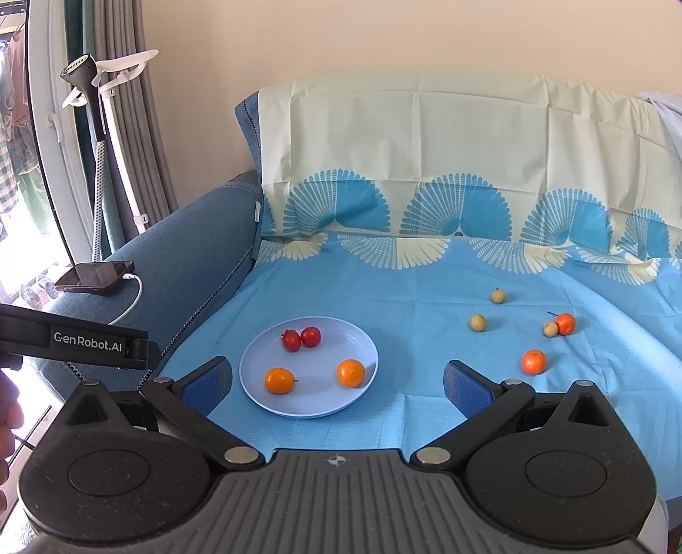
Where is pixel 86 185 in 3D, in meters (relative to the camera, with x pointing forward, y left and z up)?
(0.781, 0.814, 0.299)

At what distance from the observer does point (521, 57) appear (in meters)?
0.59

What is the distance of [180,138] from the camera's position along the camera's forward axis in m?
0.97

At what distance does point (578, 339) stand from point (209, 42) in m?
1.22

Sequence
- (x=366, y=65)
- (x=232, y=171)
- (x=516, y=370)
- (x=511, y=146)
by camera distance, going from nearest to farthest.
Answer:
(x=516, y=370) < (x=511, y=146) < (x=366, y=65) < (x=232, y=171)

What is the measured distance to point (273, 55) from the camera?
30.17 inches

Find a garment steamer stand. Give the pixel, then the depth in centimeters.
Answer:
[95,136], 63.6 centimeters

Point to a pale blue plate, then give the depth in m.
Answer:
(254, 363), 0.460 m

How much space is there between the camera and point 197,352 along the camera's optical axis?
1.559 feet

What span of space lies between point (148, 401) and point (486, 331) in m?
0.51

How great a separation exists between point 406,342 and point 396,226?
343mm

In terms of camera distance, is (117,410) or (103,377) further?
(103,377)

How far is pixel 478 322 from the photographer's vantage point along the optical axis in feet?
1.60

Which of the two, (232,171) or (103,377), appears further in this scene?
(232,171)

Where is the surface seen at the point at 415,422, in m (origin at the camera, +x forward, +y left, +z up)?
(0.365, -0.091, -0.178)

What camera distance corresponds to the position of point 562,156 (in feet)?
1.98

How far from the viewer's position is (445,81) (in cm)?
62.0

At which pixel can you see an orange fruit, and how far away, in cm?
(533, 362), 39.1 cm

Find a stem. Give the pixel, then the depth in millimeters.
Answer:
[552,313], 497 millimeters

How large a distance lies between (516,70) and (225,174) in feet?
3.09

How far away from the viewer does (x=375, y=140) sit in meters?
0.70
